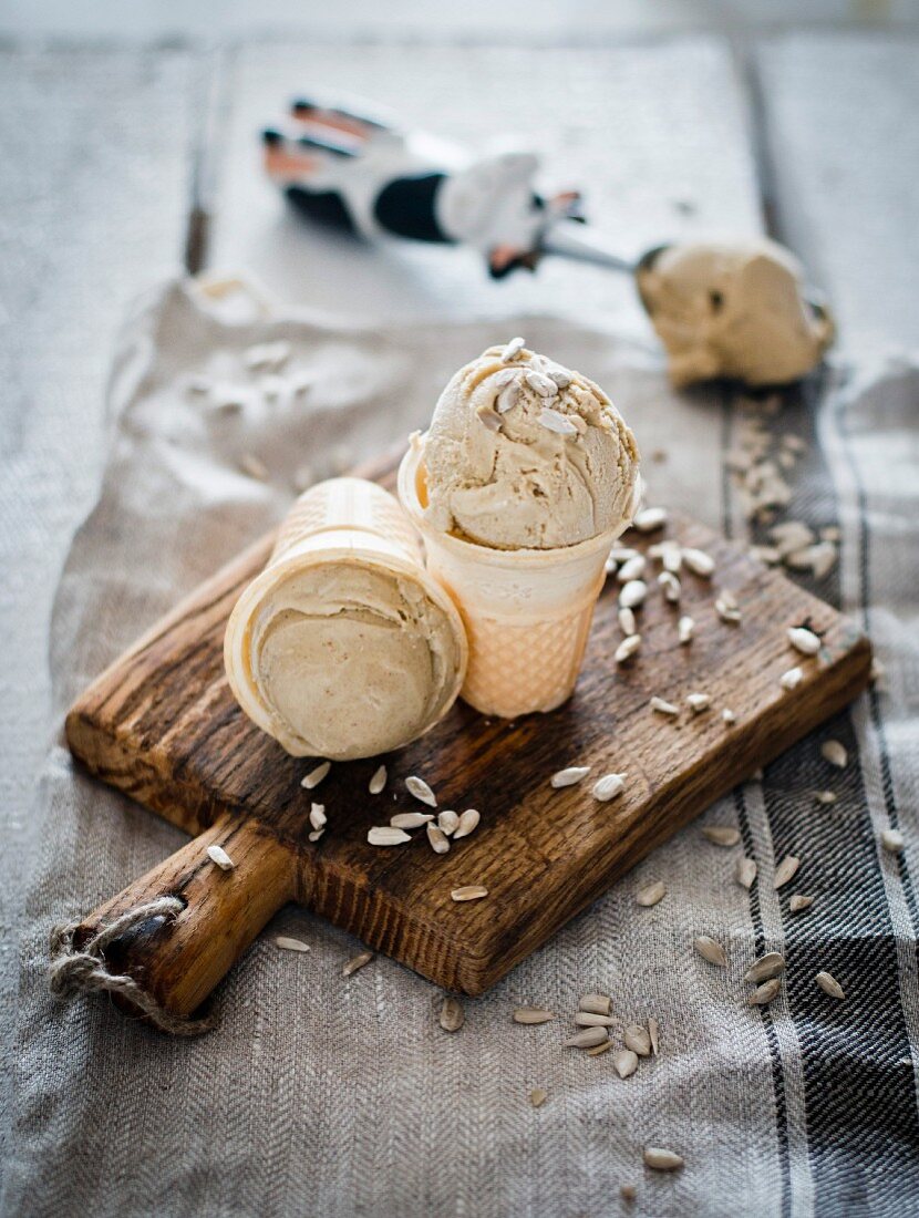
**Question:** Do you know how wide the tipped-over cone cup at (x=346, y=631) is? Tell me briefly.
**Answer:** Approximately 5.5 centimetres.

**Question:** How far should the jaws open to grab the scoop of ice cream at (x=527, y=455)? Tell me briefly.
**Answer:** Maybe 4.9 centimetres.

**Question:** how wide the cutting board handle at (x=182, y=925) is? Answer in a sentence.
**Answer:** It's about 3.0 centimetres across.

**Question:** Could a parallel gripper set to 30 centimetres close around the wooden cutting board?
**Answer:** yep

